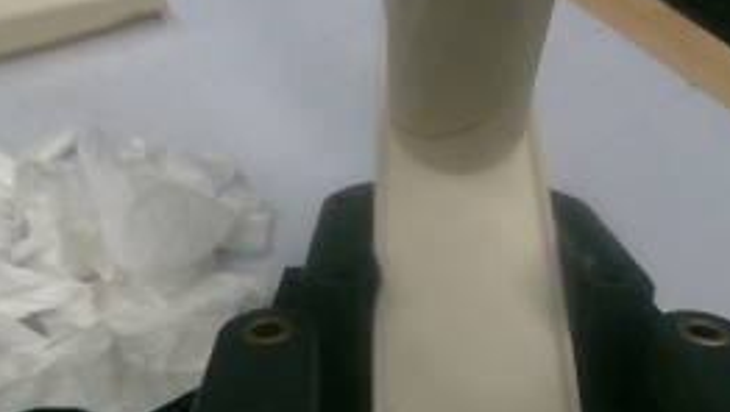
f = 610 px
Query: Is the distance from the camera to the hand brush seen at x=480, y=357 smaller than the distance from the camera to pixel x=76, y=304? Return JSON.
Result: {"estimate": true}
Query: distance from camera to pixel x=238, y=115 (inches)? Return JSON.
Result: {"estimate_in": 9.7}
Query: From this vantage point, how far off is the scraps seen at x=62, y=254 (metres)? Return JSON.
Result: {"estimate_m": 0.196}
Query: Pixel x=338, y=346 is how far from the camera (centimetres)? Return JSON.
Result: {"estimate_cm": 7.9}
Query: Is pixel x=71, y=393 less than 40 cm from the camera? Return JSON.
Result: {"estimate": true}
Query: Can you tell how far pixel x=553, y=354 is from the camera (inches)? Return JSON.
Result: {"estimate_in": 3.1}
